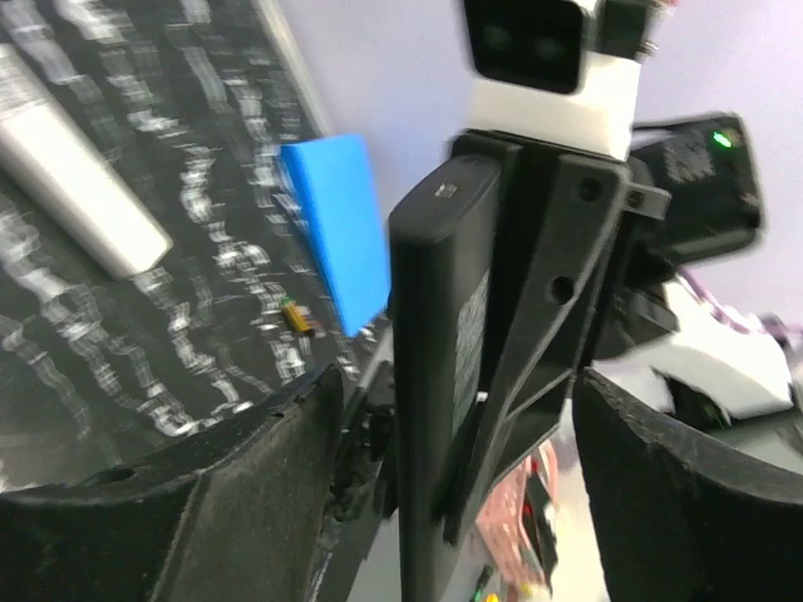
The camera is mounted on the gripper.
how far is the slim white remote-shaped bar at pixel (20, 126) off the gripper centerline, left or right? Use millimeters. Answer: I need to move sideways to line up with the slim white remote-shaped bar at pixel (20, 126), and the move is 253 millimeters to the left.
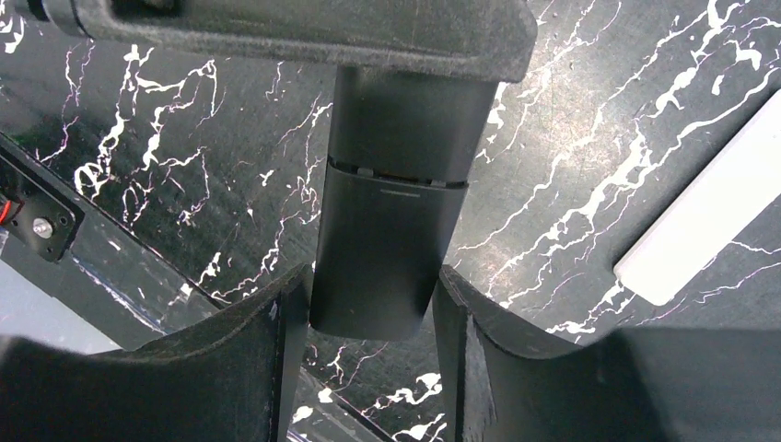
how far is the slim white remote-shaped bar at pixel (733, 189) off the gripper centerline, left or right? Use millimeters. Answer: I need to move sideways to line up with the slim white remote-shaped bar at pixel (733, 189), and the move is 220 millimeters to the right.
